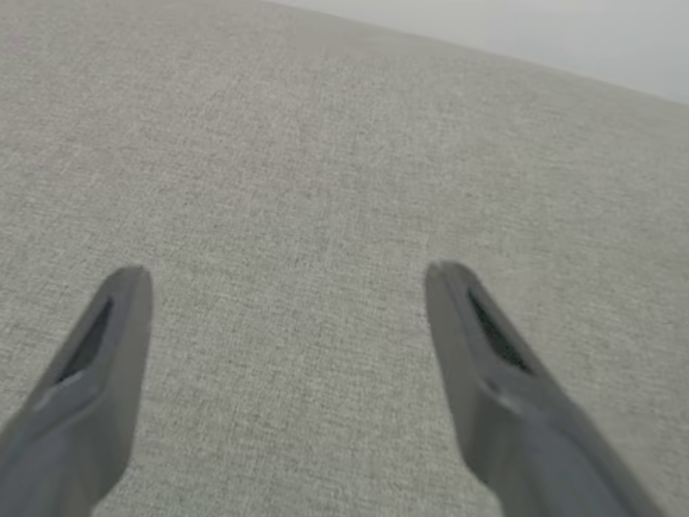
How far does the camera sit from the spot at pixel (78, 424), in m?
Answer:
0.081m.
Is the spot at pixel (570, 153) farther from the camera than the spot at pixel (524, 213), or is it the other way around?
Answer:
The spot at pixel (570, 153).
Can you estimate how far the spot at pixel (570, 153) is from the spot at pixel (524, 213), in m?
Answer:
0.070m.
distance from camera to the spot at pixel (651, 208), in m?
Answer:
0.340m.
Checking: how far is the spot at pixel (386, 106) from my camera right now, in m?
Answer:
0.370m.
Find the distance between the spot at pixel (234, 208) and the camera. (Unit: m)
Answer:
0.286m.
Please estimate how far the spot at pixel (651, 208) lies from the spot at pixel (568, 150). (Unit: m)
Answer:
0.053m.
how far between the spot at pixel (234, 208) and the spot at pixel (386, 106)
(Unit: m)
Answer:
0.125m.
